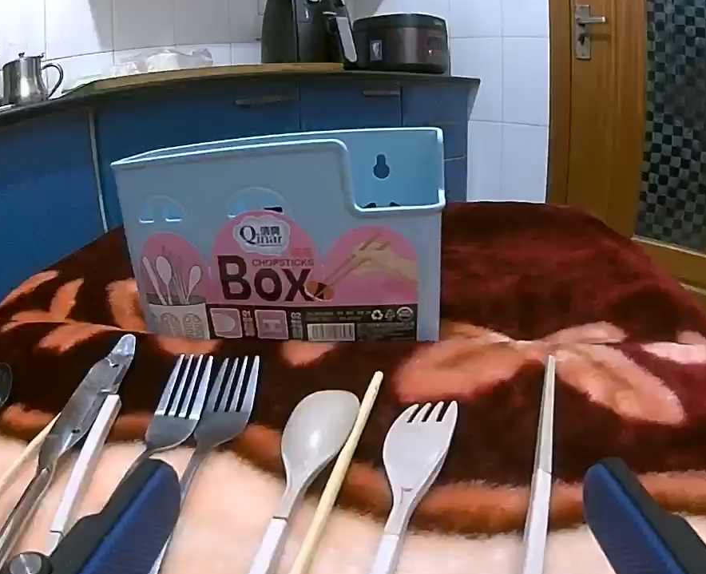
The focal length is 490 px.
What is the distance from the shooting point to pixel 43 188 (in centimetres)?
65.7

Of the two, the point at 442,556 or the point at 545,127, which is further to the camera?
the point at 545,127

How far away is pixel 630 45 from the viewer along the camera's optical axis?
1153 mm

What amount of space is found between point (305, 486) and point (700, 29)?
60.27 inches

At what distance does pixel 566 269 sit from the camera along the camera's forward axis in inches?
13.49

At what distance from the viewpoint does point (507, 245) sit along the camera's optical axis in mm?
405

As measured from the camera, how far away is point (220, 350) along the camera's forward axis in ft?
0.863

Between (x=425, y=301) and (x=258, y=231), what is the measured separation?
0.319 feet

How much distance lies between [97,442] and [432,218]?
0.194 metres

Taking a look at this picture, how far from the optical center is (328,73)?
1.027 metres

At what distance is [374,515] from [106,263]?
374 mm

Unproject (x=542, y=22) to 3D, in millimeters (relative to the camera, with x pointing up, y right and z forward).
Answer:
(845, 580, 1300)

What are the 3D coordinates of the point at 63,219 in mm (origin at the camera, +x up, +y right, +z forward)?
(118, -473, 697)

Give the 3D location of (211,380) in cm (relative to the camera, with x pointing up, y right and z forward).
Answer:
(-4.4, -6.9, 22.7)

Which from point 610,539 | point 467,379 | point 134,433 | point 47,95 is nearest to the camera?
point 610,539

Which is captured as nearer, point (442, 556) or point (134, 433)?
point (442, 556)

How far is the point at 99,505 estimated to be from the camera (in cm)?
15.5

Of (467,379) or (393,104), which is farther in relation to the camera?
(393,104)

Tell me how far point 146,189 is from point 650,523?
27.4 cm

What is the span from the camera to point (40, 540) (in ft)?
0.444

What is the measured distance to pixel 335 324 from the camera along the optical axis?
270 mm

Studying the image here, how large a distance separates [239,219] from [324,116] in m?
0.916

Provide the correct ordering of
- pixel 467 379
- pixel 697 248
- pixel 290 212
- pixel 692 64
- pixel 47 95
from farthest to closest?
pixel 697 248
pixel 692 64
pixel 47 95
pixel 290 212
pixel 467 379
